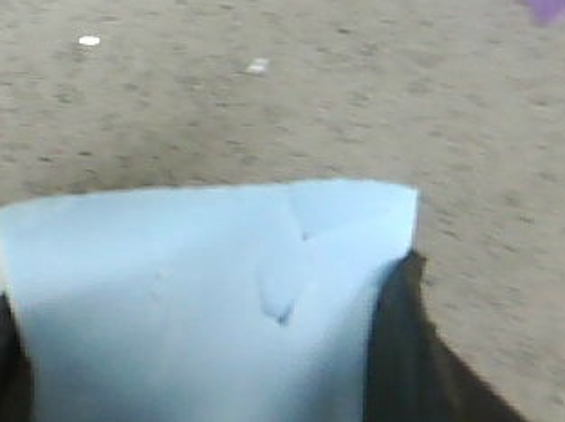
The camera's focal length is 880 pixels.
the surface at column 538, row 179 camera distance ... 334 millimetres
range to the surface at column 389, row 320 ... 117 millimetres
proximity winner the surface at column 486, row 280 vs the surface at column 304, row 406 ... the surface at column 304, row 406
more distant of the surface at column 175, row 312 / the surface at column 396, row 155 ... the surface at column 396, row 155
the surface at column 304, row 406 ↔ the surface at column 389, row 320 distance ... 16 millimetres
